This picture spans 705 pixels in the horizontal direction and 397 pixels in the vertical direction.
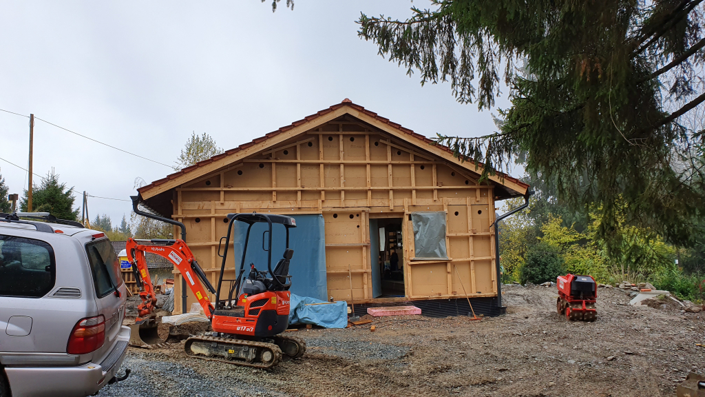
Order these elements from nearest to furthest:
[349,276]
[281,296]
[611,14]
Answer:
[611,14] → [281,296] → [349,276]

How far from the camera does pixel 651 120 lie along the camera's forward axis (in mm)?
4957

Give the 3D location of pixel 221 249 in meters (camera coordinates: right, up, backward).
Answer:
(-3.23, -1.25, -10.91)

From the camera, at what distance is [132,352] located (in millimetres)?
6543

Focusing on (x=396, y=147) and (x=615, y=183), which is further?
(x=396, y=147)

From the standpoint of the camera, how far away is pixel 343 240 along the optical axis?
11.6 metres

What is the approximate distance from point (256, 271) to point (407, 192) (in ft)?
19.9

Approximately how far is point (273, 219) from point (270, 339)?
1.87 m

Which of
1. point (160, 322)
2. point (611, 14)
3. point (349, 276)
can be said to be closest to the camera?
point (611, 14)

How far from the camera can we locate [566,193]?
6.31 m

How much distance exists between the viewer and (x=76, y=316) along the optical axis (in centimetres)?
353

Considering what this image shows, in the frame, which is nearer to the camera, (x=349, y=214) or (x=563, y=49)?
(x=563, y=49)

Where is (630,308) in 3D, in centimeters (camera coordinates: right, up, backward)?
(804, -318, -1280)

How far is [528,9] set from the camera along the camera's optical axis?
4973 mm

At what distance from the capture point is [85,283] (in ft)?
11.9

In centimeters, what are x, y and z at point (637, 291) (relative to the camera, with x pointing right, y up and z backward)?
(996, -323, -1545)

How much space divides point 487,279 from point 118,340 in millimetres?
9717

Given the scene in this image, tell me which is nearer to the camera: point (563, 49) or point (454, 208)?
point (563, 49)

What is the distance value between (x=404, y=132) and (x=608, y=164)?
267 inches

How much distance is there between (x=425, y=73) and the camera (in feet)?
24.0

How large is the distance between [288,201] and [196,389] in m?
6.72

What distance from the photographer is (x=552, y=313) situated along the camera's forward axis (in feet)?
40.4

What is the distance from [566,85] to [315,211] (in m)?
7.40
